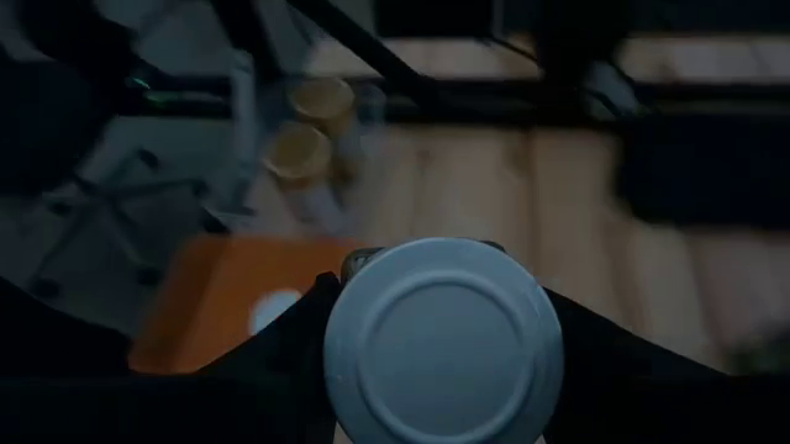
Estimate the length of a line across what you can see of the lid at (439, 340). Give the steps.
True size: about 4.5 cm
Endpoints: (325, 340), (561, 340)
Apparent size = 561 - 325 = 236 px
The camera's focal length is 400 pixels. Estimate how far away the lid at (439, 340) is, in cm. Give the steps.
Distance = focal length * true size / apparent size = 400 * 4.5 / 236 = 7.6 cm
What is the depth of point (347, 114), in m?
0.39
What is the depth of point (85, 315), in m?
1.33
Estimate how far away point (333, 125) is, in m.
0.39
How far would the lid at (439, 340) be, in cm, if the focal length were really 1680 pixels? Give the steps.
Distance = focal length * true size / apparent size = 1680 * 4.5 / 236 = 32.0 cm
